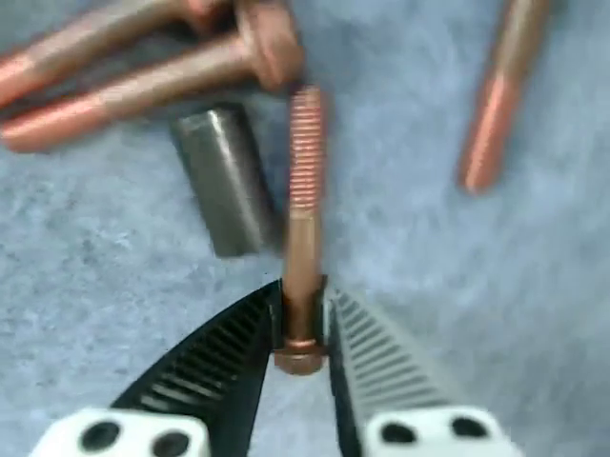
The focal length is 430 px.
[INFO] range to pixel column 33, row 397: 13.8 cm
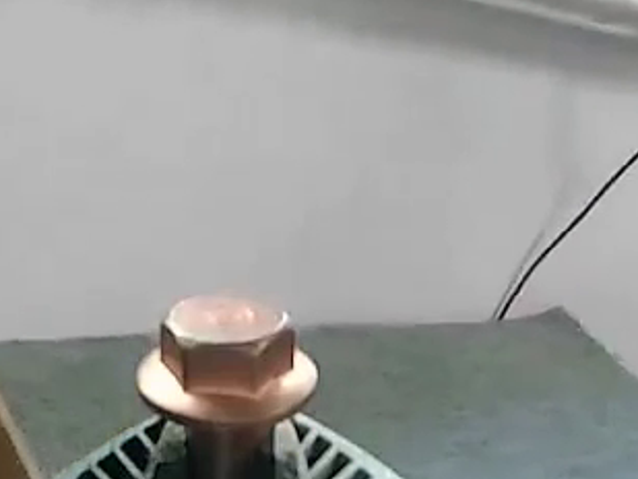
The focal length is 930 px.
[INFO] range to pixel column 618, row 116: 69.0 cm
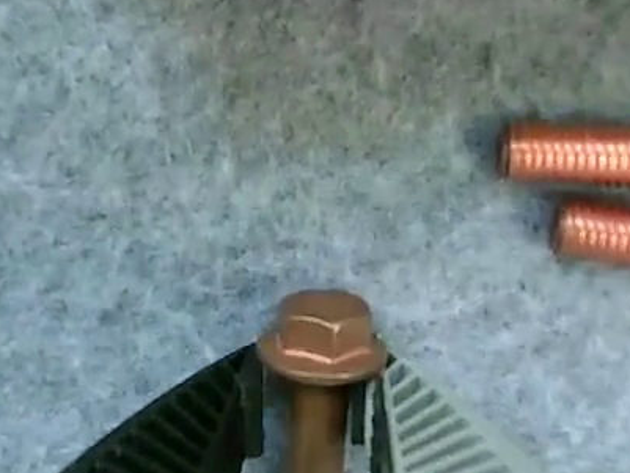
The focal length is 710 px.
[INFO] range to the copper hex-head bolt at column 315, row 469: 11.2 cm
